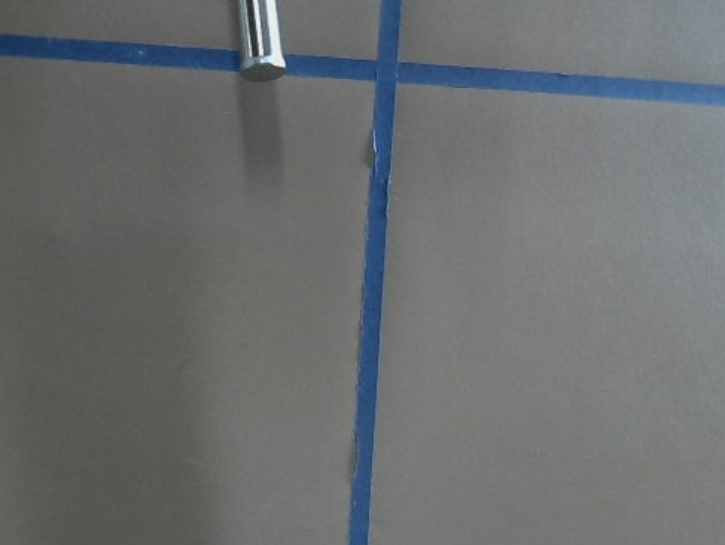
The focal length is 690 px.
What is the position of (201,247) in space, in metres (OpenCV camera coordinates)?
(-0.078, -0.012, 0.331)

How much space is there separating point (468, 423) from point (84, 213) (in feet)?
0.703

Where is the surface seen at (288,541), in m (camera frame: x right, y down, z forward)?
(-0.037, 0.134, 0.340)

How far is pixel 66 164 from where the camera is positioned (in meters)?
0.324

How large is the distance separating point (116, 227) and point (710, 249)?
295 mm

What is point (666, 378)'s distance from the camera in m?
0.355

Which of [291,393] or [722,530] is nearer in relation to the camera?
[291,393]

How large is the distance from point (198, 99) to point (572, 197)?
0.189 metres

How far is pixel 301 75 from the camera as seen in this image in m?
0.333

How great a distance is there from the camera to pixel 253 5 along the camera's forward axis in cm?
27.5

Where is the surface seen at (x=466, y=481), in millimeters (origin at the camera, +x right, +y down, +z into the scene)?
(53, 106, 348)

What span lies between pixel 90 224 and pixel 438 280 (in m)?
0.171

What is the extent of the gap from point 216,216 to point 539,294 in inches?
6.47

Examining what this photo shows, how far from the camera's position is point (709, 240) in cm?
35.5

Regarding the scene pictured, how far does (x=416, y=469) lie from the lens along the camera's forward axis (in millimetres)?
345

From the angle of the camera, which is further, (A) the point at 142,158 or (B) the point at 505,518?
(B) the point at 505,518

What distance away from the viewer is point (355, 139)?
336mm

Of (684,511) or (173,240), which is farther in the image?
(684,511)

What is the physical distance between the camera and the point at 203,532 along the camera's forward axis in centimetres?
33.6

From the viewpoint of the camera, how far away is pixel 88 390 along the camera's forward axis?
328 mm

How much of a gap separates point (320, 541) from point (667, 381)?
0.635 ft
